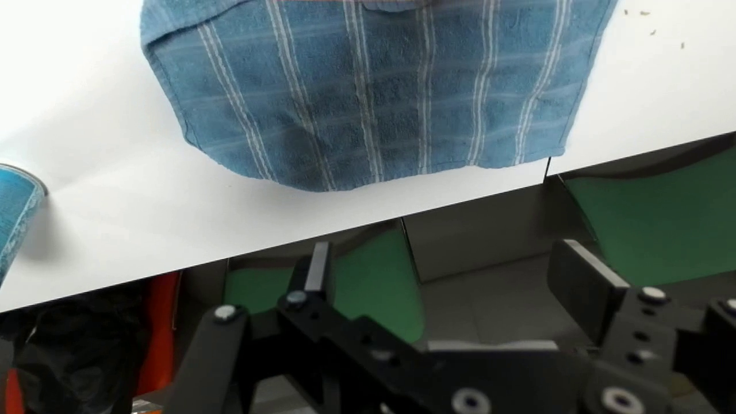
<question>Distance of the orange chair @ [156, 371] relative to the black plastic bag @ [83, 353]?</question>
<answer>0.140 meters</answer>
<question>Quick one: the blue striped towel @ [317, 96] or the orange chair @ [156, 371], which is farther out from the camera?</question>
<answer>The orange chair</answer>
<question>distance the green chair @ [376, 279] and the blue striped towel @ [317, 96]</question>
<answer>0.589 meters</answer>
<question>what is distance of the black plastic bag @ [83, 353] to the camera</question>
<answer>0.759 meters</answer>
